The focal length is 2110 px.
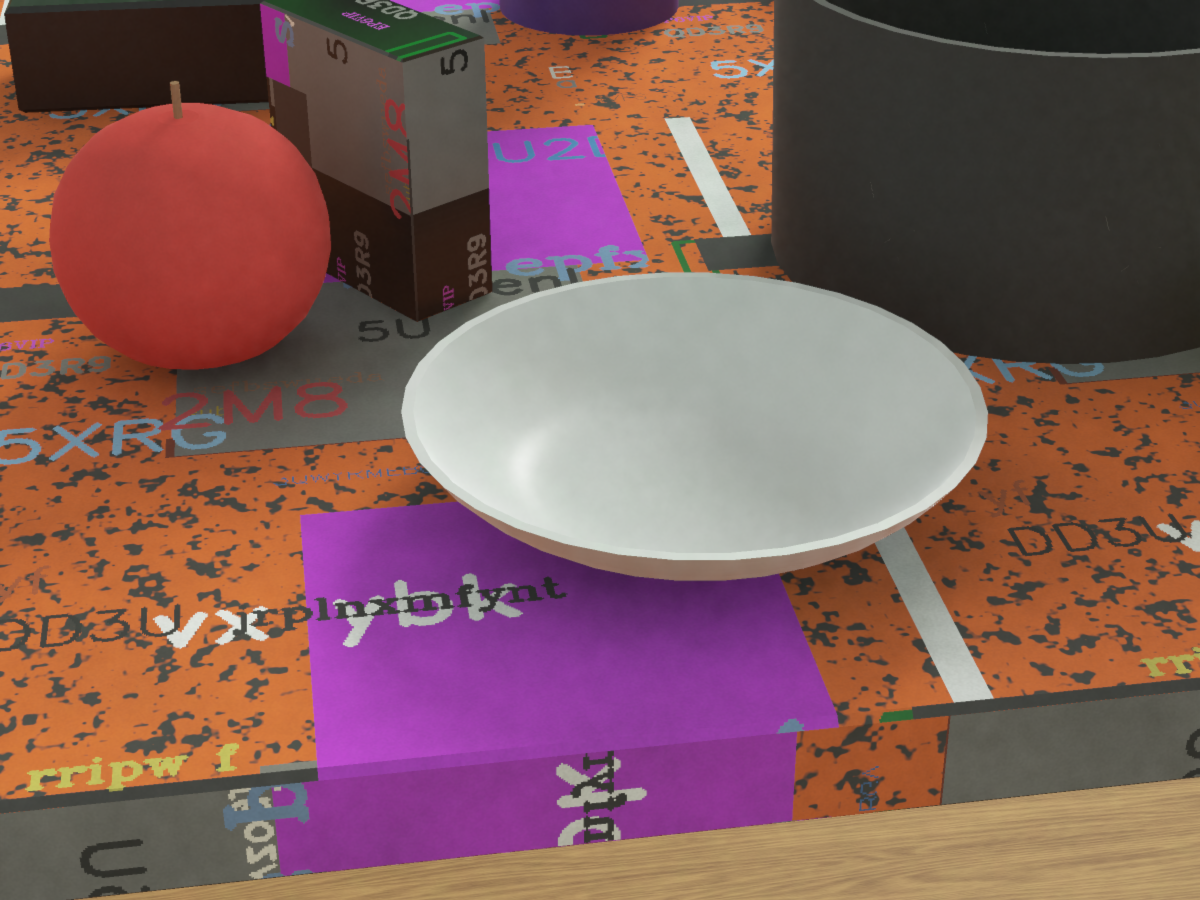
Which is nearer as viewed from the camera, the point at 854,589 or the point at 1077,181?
the point at 854,589

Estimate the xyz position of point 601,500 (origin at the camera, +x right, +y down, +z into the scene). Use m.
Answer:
(0.000, 0.013, 0.548)

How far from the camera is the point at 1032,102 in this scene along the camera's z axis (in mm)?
579

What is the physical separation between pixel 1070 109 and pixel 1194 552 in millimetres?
129

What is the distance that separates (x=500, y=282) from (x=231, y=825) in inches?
9.86

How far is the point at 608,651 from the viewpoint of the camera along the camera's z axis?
49.8cm

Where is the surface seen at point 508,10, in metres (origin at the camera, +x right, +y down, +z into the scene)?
(-0.038, -0.183, 0.881)

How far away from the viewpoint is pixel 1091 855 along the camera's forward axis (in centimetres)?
155.8

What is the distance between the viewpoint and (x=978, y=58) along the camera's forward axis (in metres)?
0.578

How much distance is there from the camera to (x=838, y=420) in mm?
578

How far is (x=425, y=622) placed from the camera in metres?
0.508

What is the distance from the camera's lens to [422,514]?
550 millimetres

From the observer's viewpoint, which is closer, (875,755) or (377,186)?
(875,755)

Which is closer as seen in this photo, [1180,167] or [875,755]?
[875,755]

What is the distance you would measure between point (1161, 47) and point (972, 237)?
162 millimetres

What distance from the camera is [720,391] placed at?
59.5 centimetres

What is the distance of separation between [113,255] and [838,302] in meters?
0.201

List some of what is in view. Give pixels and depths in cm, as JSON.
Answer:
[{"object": "bowl", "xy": [694, 423], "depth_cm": 58.3}]
